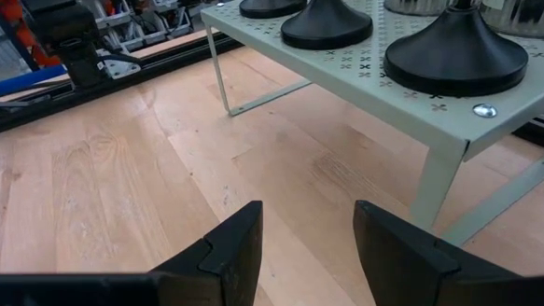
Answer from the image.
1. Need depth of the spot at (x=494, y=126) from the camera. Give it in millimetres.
121 millimetres
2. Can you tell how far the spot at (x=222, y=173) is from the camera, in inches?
13.0 inches
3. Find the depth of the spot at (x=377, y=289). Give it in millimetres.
85 millimetres
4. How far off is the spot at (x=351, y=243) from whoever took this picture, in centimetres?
24.2 centimetres
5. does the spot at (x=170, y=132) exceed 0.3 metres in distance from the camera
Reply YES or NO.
YES
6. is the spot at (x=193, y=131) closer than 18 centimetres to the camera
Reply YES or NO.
NO
